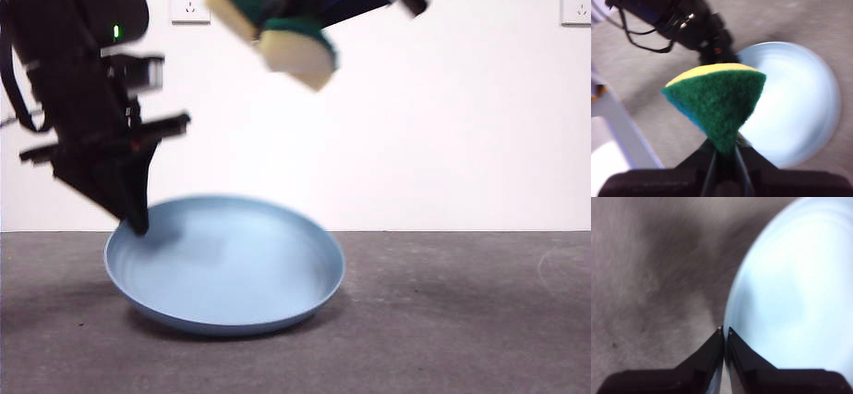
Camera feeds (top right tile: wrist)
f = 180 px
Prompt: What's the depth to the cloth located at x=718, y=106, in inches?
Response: 3.5

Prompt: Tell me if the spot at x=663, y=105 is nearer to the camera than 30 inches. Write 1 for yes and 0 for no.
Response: 1

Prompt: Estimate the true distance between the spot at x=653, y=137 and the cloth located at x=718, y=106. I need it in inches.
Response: 12.9

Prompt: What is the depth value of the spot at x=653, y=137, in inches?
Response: 14.8

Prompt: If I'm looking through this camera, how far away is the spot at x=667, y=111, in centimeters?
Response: 39.4

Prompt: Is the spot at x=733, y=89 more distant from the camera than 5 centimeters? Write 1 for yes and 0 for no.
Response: 1

